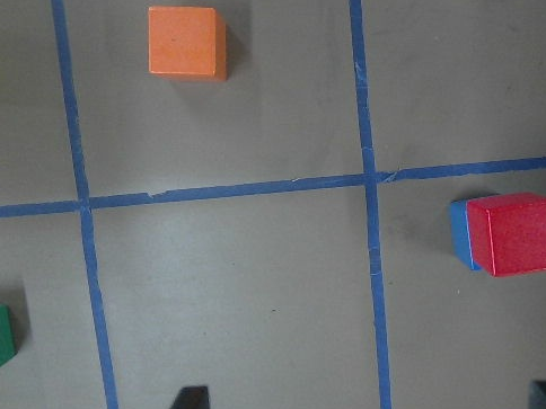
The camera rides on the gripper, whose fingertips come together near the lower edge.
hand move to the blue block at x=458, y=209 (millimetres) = 95 to the right, 25 up, 274 forward
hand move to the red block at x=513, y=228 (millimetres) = 116 to the right, 20 up, 204 forward
